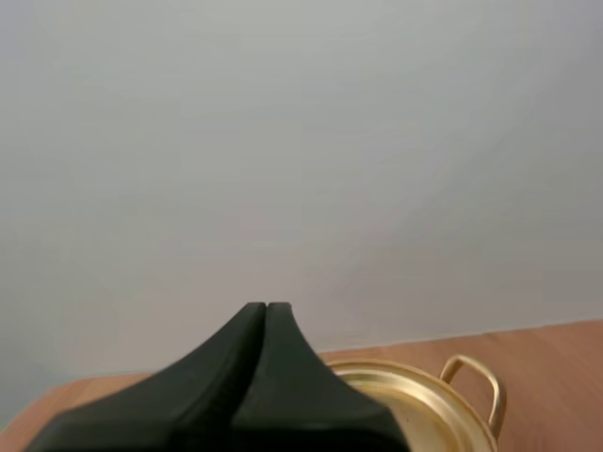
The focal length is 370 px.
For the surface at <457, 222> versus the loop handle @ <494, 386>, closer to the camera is the loop handle @ <494, 386>.
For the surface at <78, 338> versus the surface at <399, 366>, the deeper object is the surface at <78, 338>.
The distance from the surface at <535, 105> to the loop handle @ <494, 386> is 28.9 centimetres.
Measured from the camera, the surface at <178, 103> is 36.8 centimetres away.
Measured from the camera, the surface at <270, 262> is 41.5 centimetres away.
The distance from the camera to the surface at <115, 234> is 40.6 centimetres.
